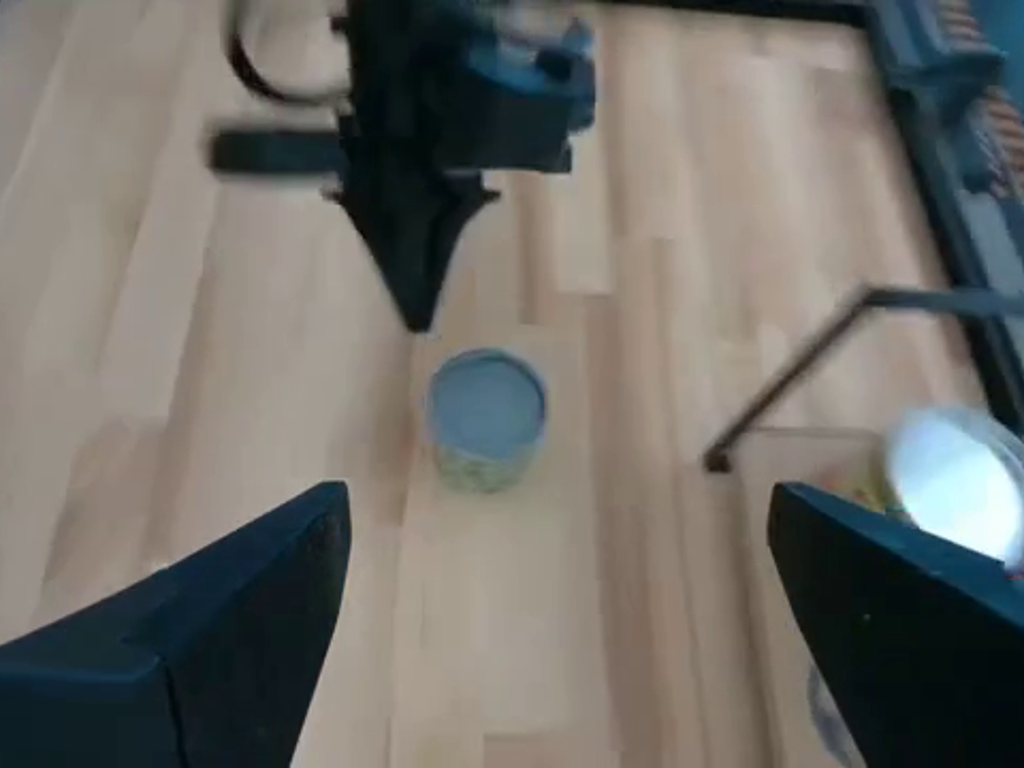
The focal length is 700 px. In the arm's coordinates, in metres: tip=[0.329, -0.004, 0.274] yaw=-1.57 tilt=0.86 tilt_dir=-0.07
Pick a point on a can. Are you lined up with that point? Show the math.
Can: pixel (489, 393)
Going straight down, the gripper lands at: (479, 690)
Offset right in the picture ≈ -0.001 m
Offset up in the picture ≈ 0.136 m
Picture right, in the arm's axes = (cos(yaw), sin(yaw)) = (cos(-1.57), sin(-1.57)) = (0.001, -1.000)
Picture up, in the arm's axes = (-sin(yaw), cos(yaw)) = (1.000, 0.001)
Move = offset right × picture right + offset up × picture up = -0.001 × (0.001, -1.000) + 0.136 × (1.000, 0.001) = (0.136, 0.001) m
Target = tip + move = (0.329, -0.004) + (0.136, 0.001) = (0.465, -0.003) m
Length of the move = √(0.136² + 0.001²) = 0.136 m
Lined up (within 0.02 m)? 0.136 ≥ 0.02, so no
